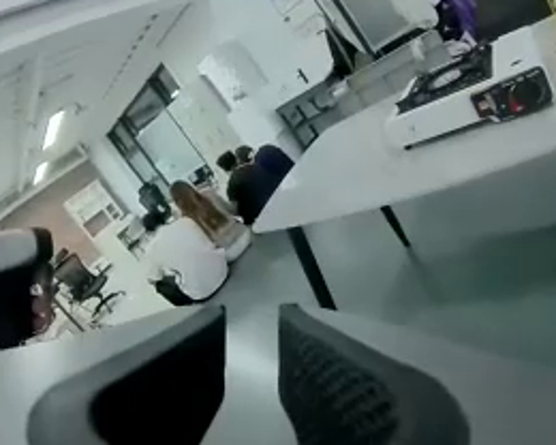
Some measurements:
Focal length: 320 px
Q1. i need the depth for point <520, 324>
A1. approx. 3.0 ft

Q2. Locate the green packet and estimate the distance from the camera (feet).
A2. There isn't a green packet in this view.

Q3. Give a pixel on the stove, and its distance along the optical axis in feet.
A3. <480, 93>, 1.6 ft

